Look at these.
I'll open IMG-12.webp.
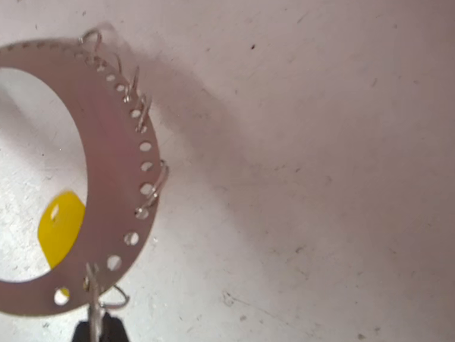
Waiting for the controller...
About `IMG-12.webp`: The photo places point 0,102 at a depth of 17.5 cm.
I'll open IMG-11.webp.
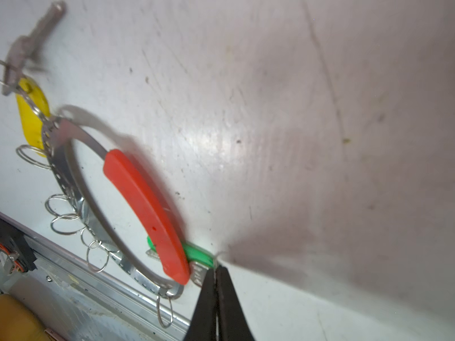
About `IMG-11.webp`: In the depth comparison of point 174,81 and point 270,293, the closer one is point 174,81.
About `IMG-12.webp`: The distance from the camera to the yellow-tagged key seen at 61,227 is 17.8 cm.
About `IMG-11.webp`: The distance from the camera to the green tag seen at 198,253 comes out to 10.7 cm.
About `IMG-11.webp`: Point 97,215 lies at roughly 12.9 cm from the camera.
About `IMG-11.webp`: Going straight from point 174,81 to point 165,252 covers 8.1 cm.
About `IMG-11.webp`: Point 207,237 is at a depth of 10.2 cm.
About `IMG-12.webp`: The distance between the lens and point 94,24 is 17.9 cm.
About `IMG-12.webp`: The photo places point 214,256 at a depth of 19.0 cm.
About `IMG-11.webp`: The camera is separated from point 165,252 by 10.2 cm.
